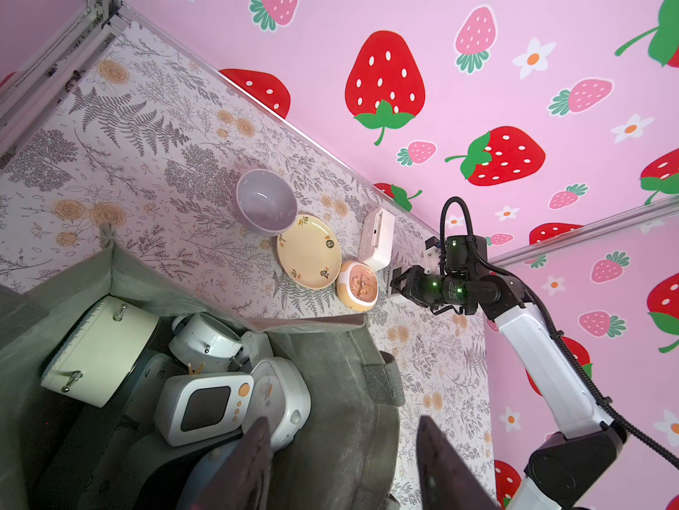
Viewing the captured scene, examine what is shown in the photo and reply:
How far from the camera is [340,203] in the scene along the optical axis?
681 millimetres

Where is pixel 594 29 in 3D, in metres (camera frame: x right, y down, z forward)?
(0.412, -0.339, 0.458)

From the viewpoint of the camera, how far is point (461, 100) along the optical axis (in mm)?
569

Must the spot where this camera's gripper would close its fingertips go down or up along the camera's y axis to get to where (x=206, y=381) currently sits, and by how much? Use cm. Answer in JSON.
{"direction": "down", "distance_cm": 7.0}

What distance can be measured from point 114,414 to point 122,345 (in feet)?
0.30

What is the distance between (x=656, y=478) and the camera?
544mm

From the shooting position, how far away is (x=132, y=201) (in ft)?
1.45

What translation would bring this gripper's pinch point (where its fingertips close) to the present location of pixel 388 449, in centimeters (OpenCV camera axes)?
(4.2, 11.1, 15.7)

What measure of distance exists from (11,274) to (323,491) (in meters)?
0.43

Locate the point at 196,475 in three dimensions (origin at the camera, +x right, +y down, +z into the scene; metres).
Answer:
(-0.141, 0.205, 0.280)

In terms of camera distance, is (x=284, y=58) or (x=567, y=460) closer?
(x=567, y=460)

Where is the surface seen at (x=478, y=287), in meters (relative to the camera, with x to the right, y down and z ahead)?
(0.215, 0.048, 0.431)

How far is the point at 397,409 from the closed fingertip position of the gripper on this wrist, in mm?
184

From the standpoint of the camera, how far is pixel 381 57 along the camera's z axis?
51.7cm

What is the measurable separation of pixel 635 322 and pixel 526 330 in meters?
0.53

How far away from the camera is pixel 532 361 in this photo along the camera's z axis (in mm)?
386

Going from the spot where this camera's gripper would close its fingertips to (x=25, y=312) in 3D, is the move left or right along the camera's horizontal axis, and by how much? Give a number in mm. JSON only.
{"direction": "left", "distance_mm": 156}

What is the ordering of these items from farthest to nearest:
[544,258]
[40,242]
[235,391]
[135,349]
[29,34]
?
[544,258]
[29,34]
[40,242]
[235,391]
[135,349]

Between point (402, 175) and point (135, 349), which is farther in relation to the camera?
point (402, 175)

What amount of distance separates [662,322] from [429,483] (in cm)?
90.2

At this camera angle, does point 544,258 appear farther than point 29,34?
Yes

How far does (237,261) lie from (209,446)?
0.904 feet

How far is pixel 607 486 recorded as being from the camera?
23.31 inches

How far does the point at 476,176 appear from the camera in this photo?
2.387ft

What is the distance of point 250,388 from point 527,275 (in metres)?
0.93

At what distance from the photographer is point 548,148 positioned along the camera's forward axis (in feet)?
2.10

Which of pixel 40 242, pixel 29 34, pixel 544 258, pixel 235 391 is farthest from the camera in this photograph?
pixel 544 258
